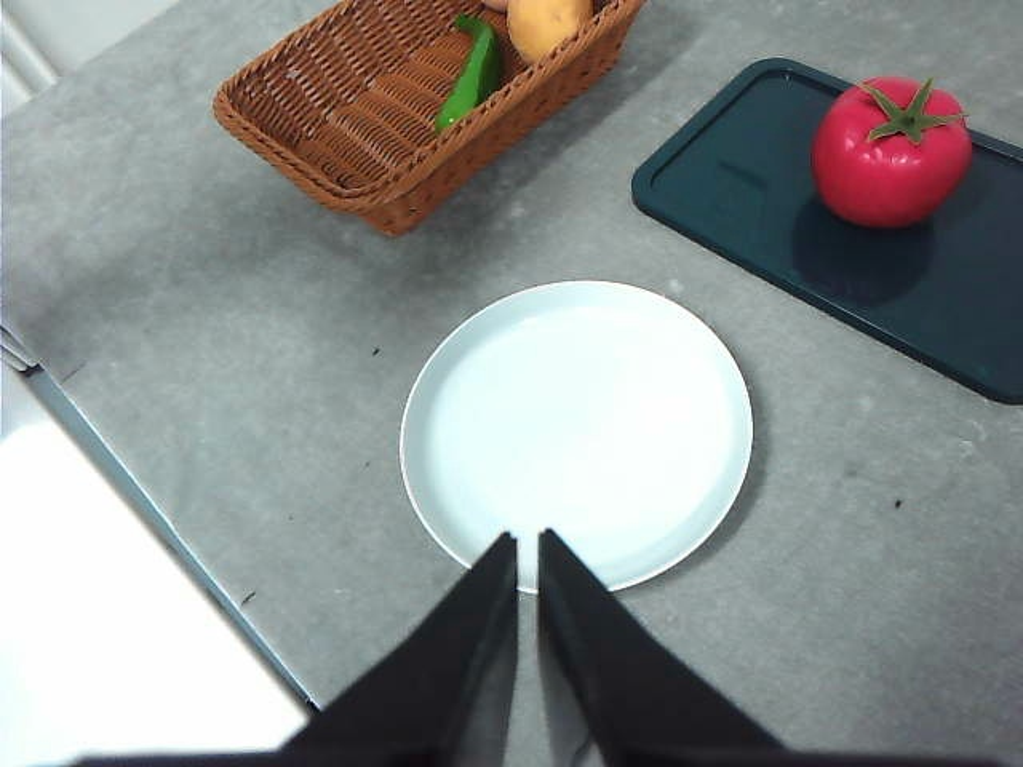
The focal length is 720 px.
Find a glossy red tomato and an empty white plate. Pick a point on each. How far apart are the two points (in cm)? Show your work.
Glossy red tomato: at (889, 152), depth ≈ 37.8 cm
Empty white plate: at (576, 430), depth ≈ 39.3 cm
Offset in the image plane ≈ 21.9 cm
Depth offset = 39.3 - 37.8 = 1.5 cm
Total distance = √(offset in the image plane² + depth offset²) = √(21.9² + 1.5²) = 22.0 cm
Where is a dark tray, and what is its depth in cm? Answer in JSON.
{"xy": [736, 184], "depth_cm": 46.3}
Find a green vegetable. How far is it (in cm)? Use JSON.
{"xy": [473, 74], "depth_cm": 51.6}
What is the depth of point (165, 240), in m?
0.539
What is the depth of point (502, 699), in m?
0.100
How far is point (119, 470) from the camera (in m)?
0.442
